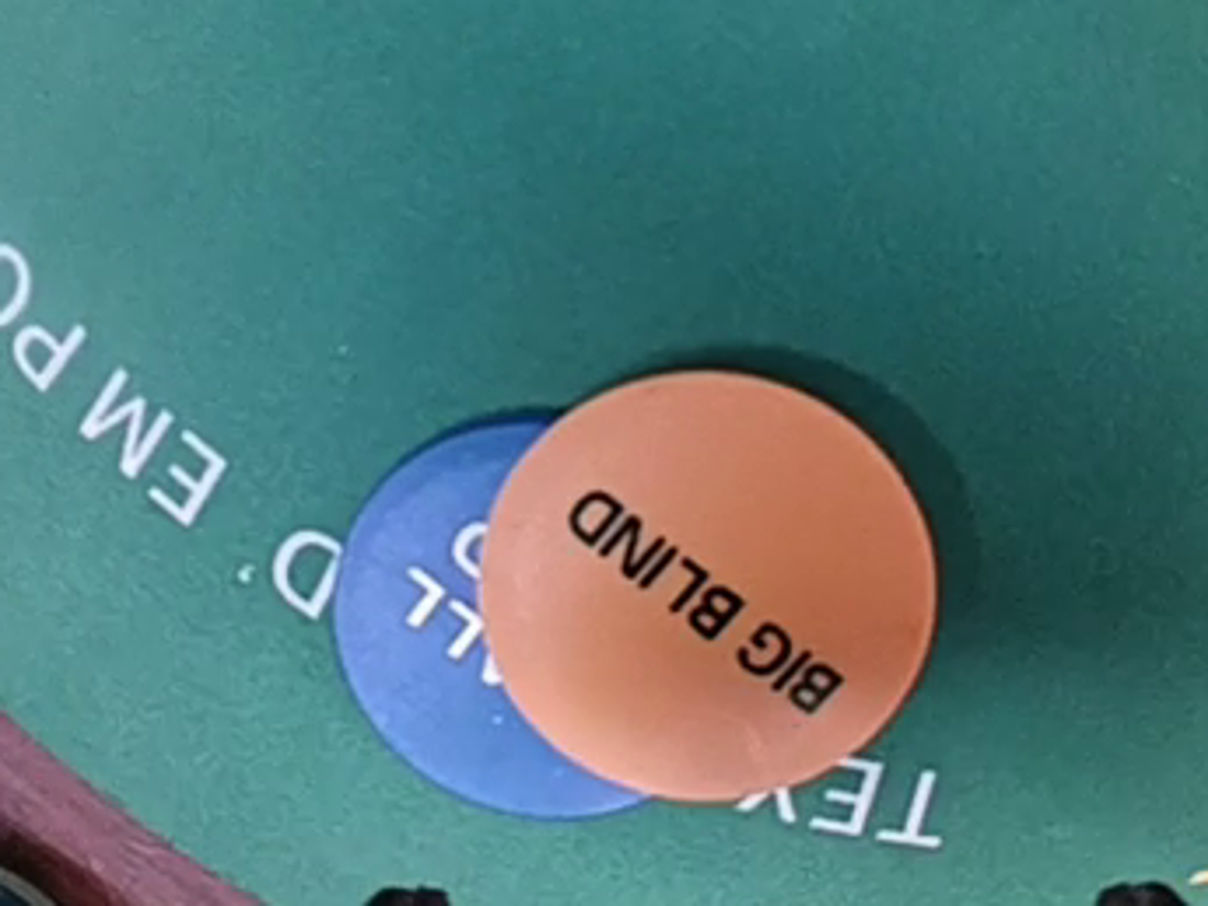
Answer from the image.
- If I drag the blue disc seen at 411,638 straight away from the orange BIG BLIND disc seen at 709,585, which way does it move in the image, right or left?
- Left.
- To tow the orange BIG BLIND disc seen at 709,585 over to the blue disc seen at 411,638, which way should the robot drag it, left or right?
- Left.
